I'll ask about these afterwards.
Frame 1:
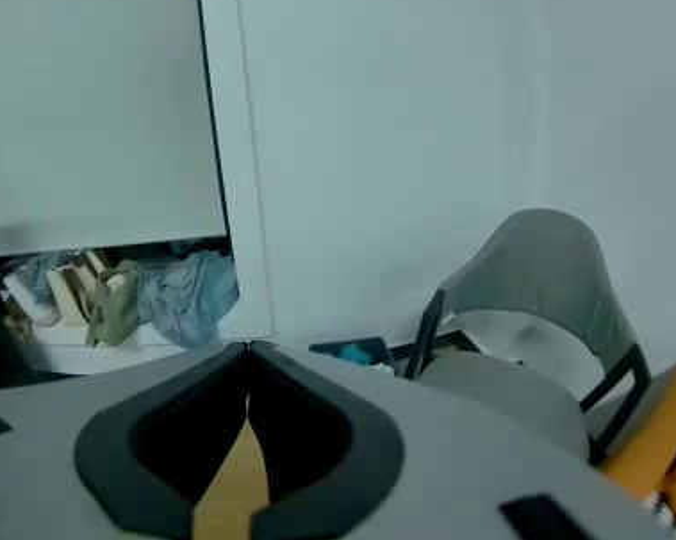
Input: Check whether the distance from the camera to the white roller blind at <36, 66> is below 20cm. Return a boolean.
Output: false
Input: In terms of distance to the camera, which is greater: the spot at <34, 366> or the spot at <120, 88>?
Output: the spot at <34, 366>
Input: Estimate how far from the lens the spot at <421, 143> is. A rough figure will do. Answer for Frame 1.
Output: 83cm
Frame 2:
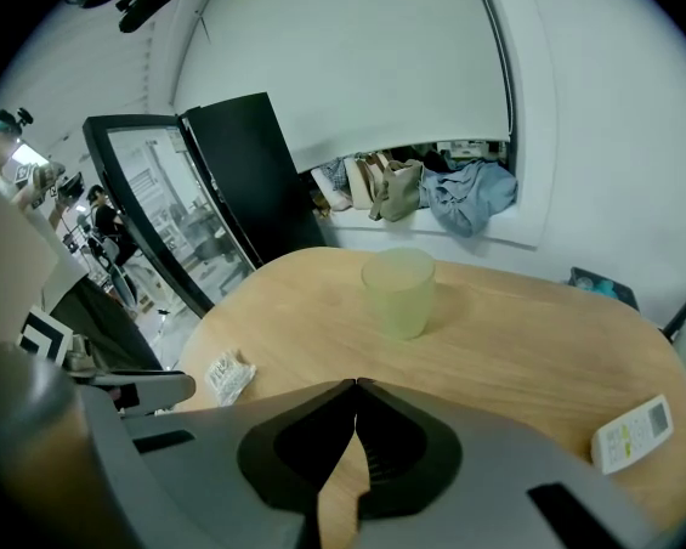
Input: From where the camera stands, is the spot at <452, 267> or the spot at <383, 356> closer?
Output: the spot at <383, 356>
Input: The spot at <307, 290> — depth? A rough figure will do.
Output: 38cm
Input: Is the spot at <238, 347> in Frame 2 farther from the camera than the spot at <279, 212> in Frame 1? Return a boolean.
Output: false
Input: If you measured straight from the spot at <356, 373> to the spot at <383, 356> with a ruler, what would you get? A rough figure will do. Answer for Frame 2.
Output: 4cm
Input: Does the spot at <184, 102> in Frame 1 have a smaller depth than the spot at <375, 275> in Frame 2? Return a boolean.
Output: false
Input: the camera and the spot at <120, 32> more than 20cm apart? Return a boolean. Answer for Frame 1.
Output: true
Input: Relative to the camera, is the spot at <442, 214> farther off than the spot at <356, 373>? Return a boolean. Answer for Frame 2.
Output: true
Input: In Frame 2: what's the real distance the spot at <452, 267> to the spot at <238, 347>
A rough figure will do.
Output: 42cm
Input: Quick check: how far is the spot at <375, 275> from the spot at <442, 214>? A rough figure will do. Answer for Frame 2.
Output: 58cm
